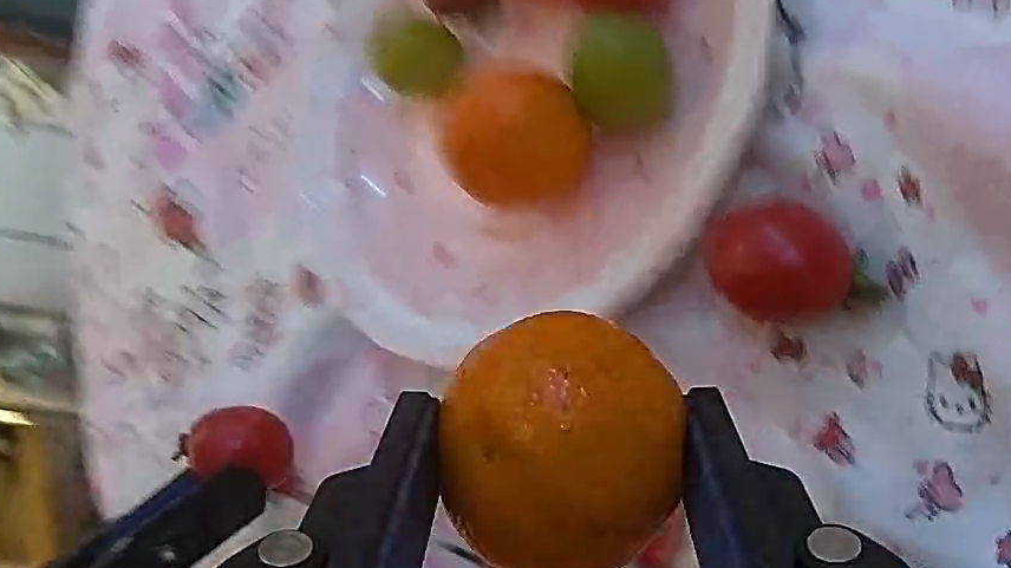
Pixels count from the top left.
viewer distance to the red tomato (cm) = 15
the plate observed depth (cm) = 17
